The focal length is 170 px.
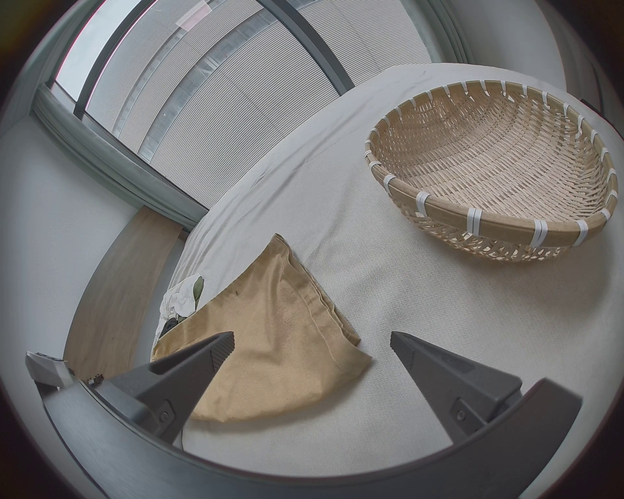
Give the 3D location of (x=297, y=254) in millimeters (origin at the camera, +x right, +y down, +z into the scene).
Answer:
(-21, 7, 264)

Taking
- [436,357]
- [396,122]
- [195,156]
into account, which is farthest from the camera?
[195,156]

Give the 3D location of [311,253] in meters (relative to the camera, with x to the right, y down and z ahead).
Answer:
(0.000, 0.005, 0.245)

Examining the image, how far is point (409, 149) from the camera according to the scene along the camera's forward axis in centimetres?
19.5

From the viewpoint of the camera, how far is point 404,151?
0.195m

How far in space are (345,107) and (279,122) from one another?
0.586 metres

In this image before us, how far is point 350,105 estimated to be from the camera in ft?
1.756

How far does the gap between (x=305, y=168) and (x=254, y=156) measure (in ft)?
2.870

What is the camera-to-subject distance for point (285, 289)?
223mm

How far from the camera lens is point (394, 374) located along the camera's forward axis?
0.111 meters

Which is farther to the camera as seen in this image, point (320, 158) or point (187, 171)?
point (187, 171)

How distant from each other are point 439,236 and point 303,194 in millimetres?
286

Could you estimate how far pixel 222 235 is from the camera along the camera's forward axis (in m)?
0.574

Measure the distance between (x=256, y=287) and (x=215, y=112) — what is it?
1219mm

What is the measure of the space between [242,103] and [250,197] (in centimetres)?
80.7

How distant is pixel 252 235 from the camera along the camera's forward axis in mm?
411

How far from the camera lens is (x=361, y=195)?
0.243 metres

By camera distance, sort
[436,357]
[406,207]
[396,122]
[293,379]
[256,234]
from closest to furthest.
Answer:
[436,357], [406,207], [293,379], [396,122], [256,234]

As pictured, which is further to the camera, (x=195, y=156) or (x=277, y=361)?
(x=195, y=156)

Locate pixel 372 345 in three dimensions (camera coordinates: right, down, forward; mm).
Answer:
(56, 86, 135)

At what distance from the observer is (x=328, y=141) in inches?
17.00

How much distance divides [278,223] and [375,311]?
268mm
